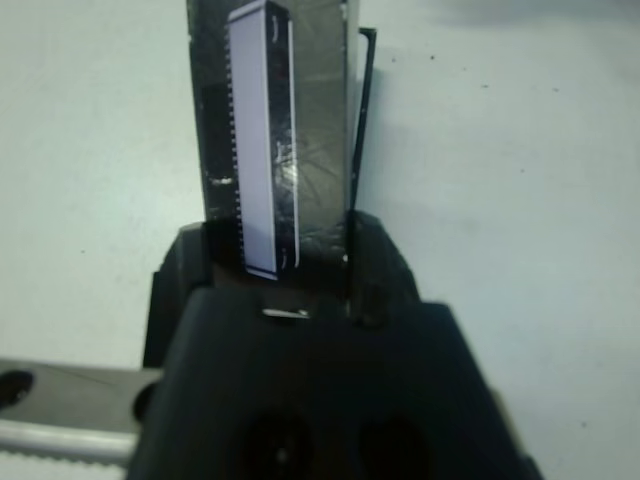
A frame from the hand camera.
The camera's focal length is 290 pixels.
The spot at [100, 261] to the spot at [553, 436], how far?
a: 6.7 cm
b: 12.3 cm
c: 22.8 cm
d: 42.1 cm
c
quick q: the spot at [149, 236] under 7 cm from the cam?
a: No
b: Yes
a
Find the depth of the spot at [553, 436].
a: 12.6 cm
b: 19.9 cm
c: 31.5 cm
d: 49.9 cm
a
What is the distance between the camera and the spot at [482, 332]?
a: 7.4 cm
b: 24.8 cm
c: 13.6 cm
c
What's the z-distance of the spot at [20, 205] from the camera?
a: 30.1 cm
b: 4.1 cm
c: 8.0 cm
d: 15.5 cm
d
